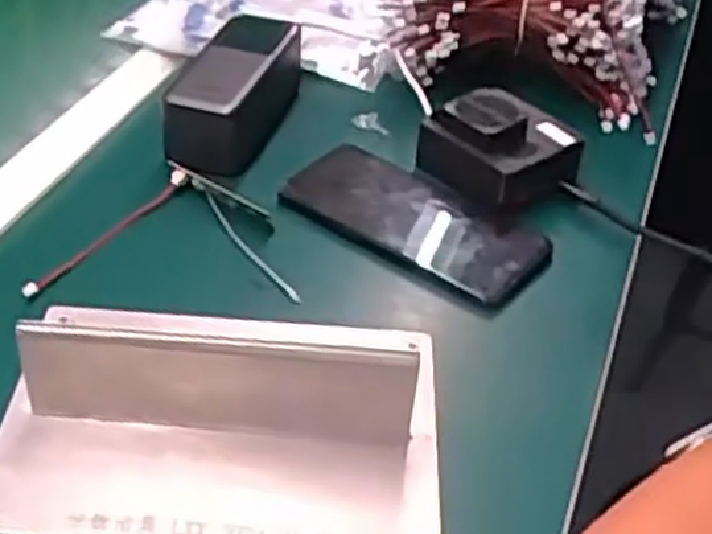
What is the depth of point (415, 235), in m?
0.577
